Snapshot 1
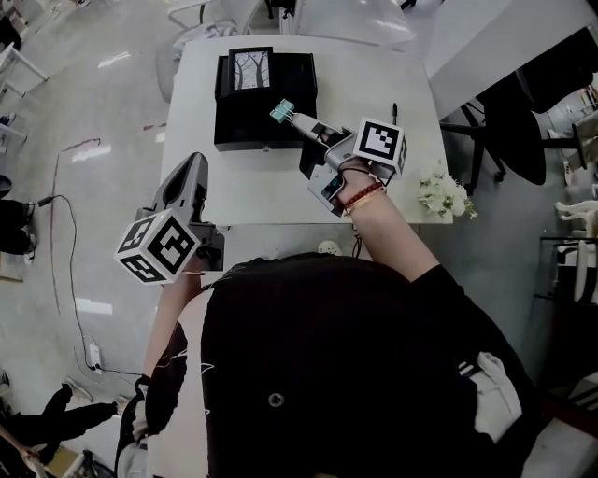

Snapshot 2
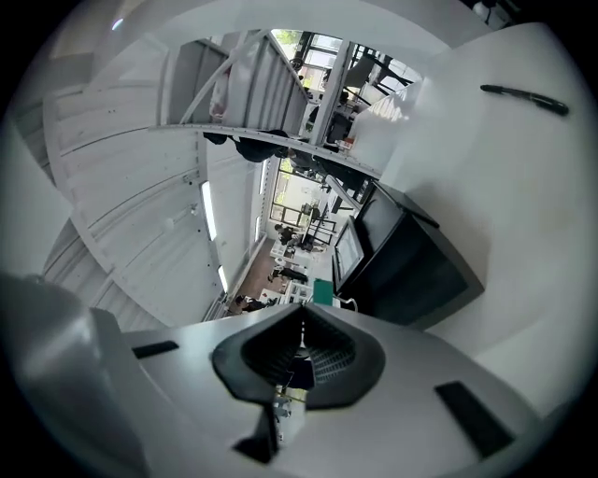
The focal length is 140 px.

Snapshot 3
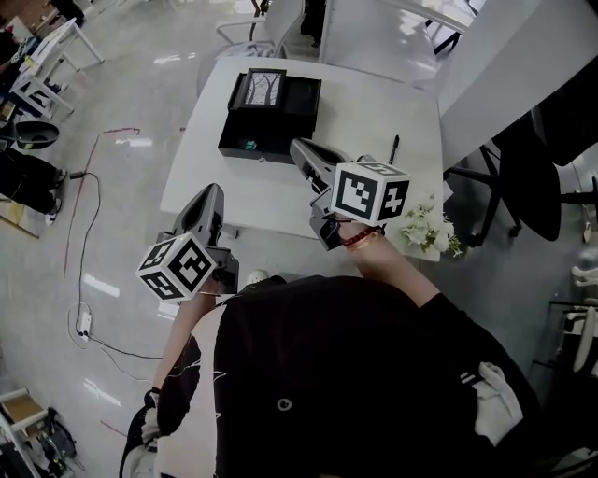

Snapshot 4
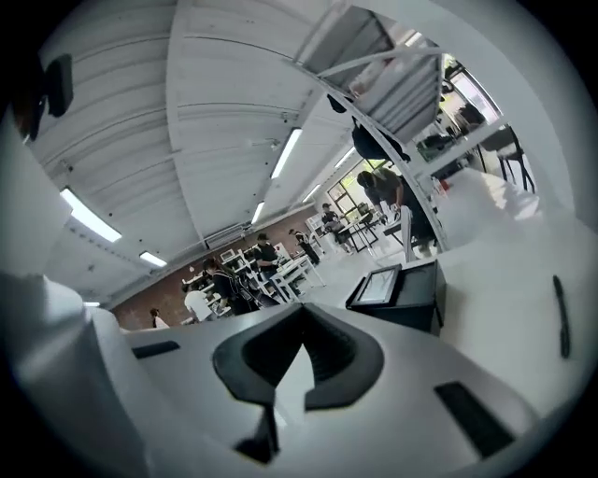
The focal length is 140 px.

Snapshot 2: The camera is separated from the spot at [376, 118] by 90.0 centimeters.
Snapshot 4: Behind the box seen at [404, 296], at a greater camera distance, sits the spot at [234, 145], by 160.0 centimeters.
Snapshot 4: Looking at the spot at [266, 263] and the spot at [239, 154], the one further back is the spot at [266, 263].
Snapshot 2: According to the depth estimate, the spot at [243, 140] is 53.0 centimeters from the camera.
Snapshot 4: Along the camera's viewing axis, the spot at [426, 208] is 44.4 centimeters out.
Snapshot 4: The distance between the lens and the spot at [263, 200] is 369.6 centimeters.
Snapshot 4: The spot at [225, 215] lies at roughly 374.5 centimeters from the camera.
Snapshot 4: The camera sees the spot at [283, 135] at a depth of 230.3 centimeters.
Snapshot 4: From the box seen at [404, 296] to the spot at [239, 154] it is 276.3 centimeters.
